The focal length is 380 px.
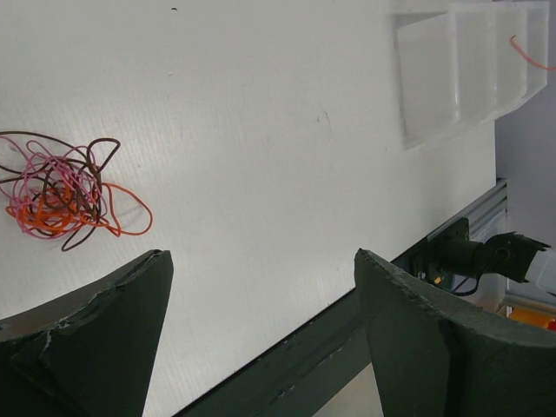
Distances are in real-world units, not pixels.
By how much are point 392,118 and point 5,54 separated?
1.461 feet

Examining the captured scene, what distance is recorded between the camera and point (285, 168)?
1.351 feet

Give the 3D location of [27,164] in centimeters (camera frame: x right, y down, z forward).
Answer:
(-17.4, -3.0, 25.4)

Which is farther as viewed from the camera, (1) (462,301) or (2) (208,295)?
(2) (208,295)

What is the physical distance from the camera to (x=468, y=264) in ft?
1.986

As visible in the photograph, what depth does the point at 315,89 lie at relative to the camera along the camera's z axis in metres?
0.427

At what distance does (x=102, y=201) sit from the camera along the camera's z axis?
288 millimetres

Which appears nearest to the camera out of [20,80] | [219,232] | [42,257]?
[20,80]

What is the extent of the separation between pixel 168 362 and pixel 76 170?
0.198 meters

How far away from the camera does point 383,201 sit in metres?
0.538

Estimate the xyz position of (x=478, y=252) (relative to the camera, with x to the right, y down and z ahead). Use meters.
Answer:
(0.314, 0.069, 0.598)

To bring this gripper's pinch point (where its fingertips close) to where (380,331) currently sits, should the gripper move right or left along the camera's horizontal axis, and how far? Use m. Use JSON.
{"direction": "right", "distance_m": 0.038}

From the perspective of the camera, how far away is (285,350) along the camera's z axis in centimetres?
44.5

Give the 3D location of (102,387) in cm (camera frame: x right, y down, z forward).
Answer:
(-4.2, 4.3, 8.8)

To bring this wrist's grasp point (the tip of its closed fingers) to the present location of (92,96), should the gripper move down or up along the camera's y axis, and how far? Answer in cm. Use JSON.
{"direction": "up", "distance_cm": 10.4}

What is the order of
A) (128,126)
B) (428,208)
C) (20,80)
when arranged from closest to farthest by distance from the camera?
(20,80) → (128,126) → (428,208)

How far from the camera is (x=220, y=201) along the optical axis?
0.362m

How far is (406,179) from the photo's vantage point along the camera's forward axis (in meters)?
0.570

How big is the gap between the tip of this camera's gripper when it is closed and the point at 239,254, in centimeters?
23.9

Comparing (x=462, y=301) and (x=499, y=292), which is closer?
(x=462, y=301)

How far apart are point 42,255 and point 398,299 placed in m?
0.262

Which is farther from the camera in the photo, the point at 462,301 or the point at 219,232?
the point at 219,232

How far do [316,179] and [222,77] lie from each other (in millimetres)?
162

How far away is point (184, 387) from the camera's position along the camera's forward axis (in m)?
0.359

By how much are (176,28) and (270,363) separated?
35.8 cm

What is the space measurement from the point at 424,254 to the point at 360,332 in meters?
0.178

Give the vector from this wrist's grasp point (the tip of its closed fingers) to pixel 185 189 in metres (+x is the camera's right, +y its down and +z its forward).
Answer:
(-0.077, -0.037, 0.187)
